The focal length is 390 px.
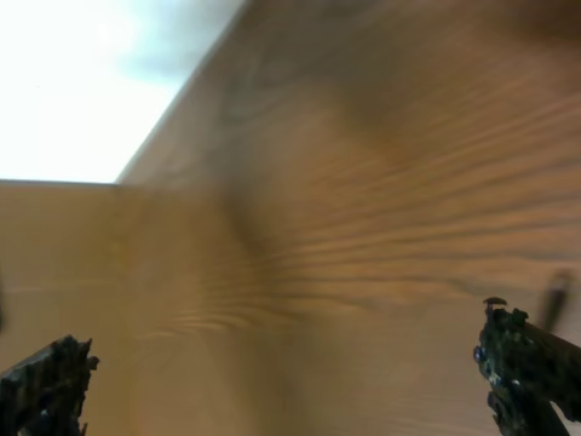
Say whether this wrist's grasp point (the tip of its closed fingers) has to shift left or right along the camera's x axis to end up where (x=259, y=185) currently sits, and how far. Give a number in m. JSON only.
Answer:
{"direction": "left", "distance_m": 0.027}

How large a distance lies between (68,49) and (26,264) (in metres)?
0.505

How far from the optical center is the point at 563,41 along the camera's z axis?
200mm

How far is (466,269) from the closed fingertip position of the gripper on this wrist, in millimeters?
182

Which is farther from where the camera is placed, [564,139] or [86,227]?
[86,227]

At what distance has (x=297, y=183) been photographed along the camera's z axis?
1.185ft

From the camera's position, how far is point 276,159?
38.5 centimetres

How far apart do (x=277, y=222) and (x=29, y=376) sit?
0.317 metres

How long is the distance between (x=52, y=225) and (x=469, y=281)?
0.824 m

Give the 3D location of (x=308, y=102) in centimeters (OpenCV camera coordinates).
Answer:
(1.5, -10.2, 34.8)

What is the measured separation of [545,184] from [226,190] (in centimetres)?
32.9

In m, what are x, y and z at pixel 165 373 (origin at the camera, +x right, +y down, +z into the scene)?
(-0.205, 0.254, 0.629)

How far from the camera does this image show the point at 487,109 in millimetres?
229

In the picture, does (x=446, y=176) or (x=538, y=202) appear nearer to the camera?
(x=538, y=202)

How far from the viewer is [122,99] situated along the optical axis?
1.844 feet

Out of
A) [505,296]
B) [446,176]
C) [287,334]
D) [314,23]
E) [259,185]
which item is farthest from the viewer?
[259,185]

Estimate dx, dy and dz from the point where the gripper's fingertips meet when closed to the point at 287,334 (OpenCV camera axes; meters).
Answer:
(0.002, 0.077, 0.282)

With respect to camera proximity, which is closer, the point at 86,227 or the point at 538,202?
the point at 538,202

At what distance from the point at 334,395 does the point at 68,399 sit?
279mm

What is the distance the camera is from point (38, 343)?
2.420 ft

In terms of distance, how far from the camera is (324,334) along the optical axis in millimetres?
337

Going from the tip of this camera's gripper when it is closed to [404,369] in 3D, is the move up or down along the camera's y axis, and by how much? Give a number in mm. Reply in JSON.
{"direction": "down", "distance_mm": 70}

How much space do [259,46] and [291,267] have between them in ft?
0.748

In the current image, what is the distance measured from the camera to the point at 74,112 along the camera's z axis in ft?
1.882

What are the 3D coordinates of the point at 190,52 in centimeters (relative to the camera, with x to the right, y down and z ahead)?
(-12.7, -21.0, 49.0)

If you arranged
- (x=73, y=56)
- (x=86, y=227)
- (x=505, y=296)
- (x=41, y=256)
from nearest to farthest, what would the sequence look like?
(x=505, y=296)
(x=73, y=56)
(x=41, y=256)
(x=86, y=227)

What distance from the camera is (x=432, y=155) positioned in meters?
0.256
